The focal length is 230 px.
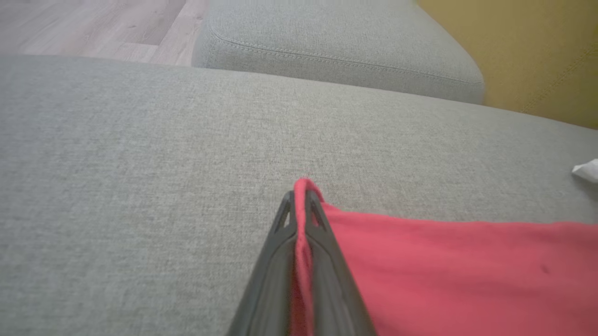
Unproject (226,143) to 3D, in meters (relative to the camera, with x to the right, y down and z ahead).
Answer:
(-0.047, -0.023, 0.146)

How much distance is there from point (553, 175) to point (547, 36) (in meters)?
0.387

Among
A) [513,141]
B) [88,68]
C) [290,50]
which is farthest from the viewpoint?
[290,50]

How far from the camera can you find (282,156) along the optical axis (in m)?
0.146

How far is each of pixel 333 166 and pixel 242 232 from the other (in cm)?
7.0

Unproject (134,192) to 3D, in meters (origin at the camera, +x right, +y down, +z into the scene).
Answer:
(-0.084, 0.007, 0.115)

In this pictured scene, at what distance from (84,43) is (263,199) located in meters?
1.161

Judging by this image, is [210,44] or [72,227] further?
[210,44]

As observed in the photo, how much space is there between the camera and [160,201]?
0.114m

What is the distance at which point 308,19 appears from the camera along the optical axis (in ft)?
1.195

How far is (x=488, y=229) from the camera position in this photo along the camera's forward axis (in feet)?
0.414

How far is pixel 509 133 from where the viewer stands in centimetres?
22.5

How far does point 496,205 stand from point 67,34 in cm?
136.4

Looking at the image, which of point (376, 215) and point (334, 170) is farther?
point (334, 170)

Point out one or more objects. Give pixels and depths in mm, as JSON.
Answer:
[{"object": "red cloth", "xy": [443, 271], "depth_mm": 105}]

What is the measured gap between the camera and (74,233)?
0.097 metres

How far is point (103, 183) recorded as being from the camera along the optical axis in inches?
4.52

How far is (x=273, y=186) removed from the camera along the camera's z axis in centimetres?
13.0
